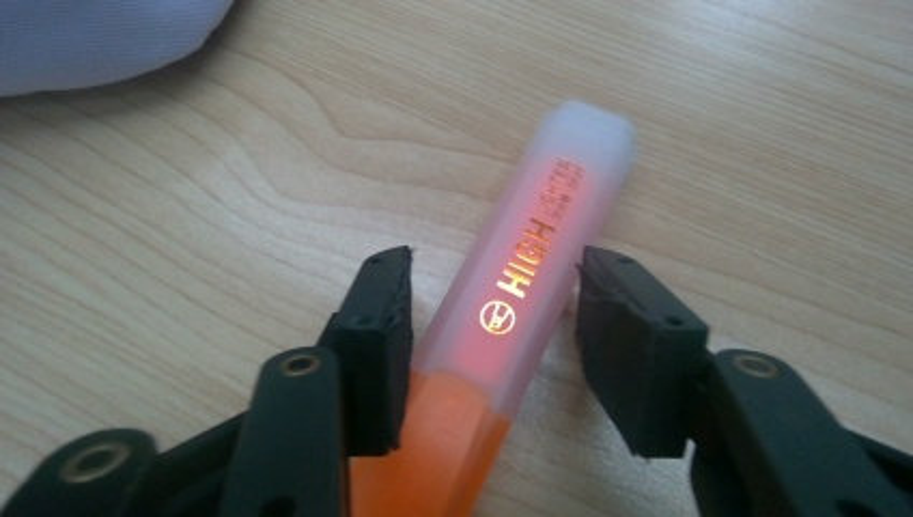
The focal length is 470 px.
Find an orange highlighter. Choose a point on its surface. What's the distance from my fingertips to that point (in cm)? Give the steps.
Where the fingertips would meet: pixel (492, 285), depth: about 11.2 cm
Orange highlighter: pixel (483, 341), depth: about 8.5 cm
Ahead = object depth - fingertip depth = 8.5 - 11.2 = -2.7 cm
Right of the fingertips: about -0.4 cm
Down from the fingertips: about 0.9 cm
Total distance = sqrt(ahead^2 + right^2 + down^2) = sqrt((-2.7)^2 + (-0.4)^2 + 0.9^2) = 2.9 cm
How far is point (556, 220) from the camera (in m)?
0.10
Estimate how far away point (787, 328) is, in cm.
11.1
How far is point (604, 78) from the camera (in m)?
0.14
